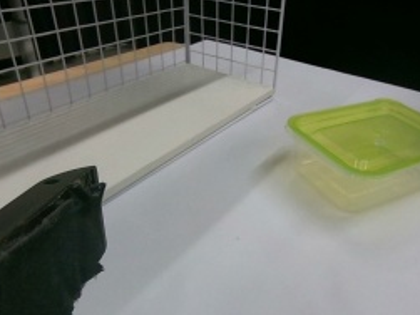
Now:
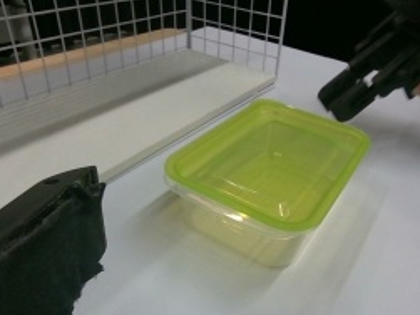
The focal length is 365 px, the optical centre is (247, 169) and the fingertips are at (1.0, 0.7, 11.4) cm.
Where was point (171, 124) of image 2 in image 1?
[171, 140]
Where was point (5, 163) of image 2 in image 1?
[8, 183]
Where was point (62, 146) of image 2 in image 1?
[64, 165]
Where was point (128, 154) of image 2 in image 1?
[129, 171]
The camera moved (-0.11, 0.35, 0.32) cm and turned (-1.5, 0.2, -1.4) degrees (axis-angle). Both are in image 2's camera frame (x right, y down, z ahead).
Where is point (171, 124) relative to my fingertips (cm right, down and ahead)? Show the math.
In image 1: (171, 140)
Lens distortion: small
Corrected for the turn = (171, 140) rotated by (1.5, -0.2, 1.4) degrees = (170, 128)
Disparity in y = 128 − 124 = 4 px, too small to triangulate
Depth ≈ 36.2 cm
Right of the camera = (x − centre x) × depth / focal length = (171 − 247) × 36.2 / 365 = -7.5 cm
Down from the camera = (y − centre y) × depth / focal length = (124 − 169) × 36.2 / 365 = -4.5 cm
From the fingertips = (right, down, depth) − fingertips = (-7.5, -4.5, 36.2) − (1.0, 0.7, 11.4) = (-8.5, -5.2, 24.8) cm
Between the fingers? no
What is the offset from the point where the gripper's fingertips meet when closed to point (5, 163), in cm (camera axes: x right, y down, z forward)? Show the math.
In image 1: (8, 183)
Lens distortion: small
Corrected for the turn = (8, 183) rotated by (1.5, -0.2, 1.4) degrees = (6, 168)
Disparity in y = 168 − 163 = 5 px, too small to triangulate
Depth ≈ 28.3 cm
Right of the camera ≈ -19.0 cm
Down from the camera ≈ -0.5 cm
From the fingertips = (right, down, depth) − fingertips = (-19.0, -0.5, 28.3) − (1.0, 0.7, 11.4) = (-20.0, -1.2, 16.9) cm
Between the fingers? no
